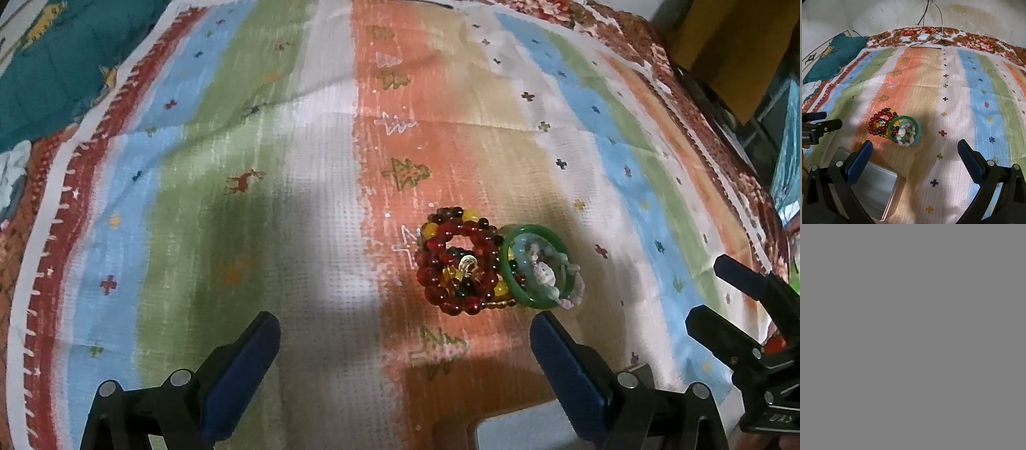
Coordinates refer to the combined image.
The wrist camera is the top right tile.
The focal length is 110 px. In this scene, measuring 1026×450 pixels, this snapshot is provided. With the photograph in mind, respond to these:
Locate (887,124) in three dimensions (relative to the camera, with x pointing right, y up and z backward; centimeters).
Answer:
(-7.0, -3.2, -26.9)

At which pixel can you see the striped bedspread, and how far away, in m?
[977, 106], 0.273 m

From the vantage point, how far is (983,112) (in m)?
0.26

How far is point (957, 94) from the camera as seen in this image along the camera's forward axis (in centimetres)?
30.9

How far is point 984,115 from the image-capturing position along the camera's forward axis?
255mm

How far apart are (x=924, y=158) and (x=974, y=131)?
0.14 metres

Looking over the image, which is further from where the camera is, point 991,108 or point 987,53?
point 987,53

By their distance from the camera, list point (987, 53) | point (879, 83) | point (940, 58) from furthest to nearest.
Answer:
1. point (987, 53)
2. point (940, 58)
3. point (879, 83)

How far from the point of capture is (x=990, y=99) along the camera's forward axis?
0.938 feet

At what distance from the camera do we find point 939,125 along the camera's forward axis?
0.26 metres

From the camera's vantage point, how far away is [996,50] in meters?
0.53

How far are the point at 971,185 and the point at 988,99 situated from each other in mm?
268

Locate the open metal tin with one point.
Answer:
(876, 188)

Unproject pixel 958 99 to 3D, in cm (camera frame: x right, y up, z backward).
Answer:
(13.3, 3.6, -29.5)

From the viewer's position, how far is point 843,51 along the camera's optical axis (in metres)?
0.58

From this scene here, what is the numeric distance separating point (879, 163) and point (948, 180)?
0.496 feet

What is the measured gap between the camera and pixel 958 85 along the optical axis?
1.080ft

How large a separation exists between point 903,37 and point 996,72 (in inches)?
28.69

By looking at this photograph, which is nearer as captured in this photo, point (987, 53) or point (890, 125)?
point (890, 125)
